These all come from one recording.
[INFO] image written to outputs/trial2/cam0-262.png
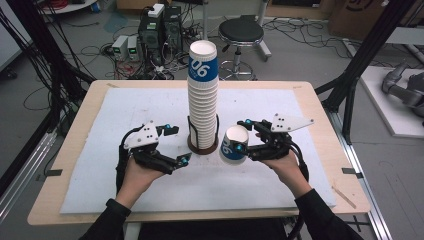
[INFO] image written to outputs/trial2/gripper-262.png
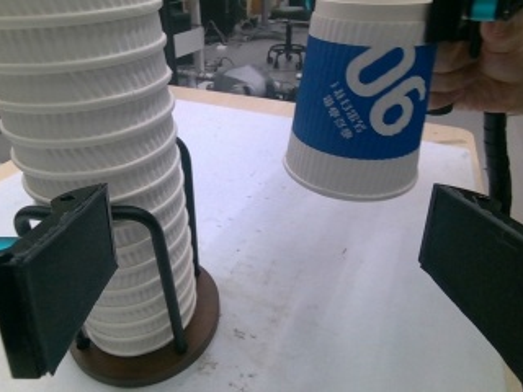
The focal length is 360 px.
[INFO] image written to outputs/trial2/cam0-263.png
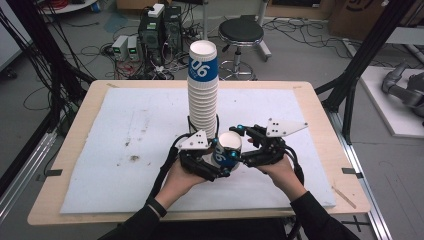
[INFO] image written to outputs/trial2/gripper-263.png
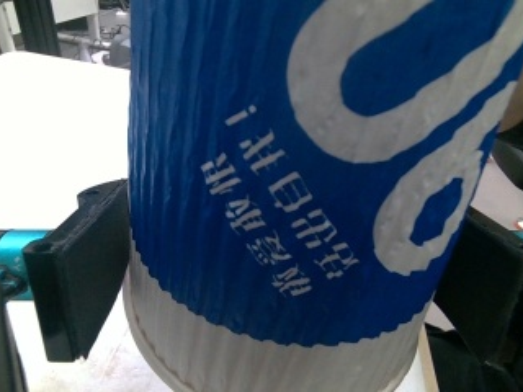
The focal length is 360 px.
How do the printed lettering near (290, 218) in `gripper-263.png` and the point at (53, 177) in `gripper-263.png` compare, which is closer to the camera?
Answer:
the printed lettering near (290, 218) in `gripper-263.png`
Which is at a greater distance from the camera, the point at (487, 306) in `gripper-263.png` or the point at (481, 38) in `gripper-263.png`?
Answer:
the point at (487, 306) in `gripper-263.png`
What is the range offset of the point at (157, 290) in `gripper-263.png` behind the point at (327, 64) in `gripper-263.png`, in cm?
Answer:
2.4 cm
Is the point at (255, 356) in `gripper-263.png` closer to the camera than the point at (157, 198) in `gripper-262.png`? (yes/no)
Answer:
yes
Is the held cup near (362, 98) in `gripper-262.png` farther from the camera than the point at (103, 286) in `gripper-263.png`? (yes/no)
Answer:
yes
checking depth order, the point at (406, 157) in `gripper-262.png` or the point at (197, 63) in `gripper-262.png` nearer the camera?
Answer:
the point at (406, 157) in `gripper-262.png`
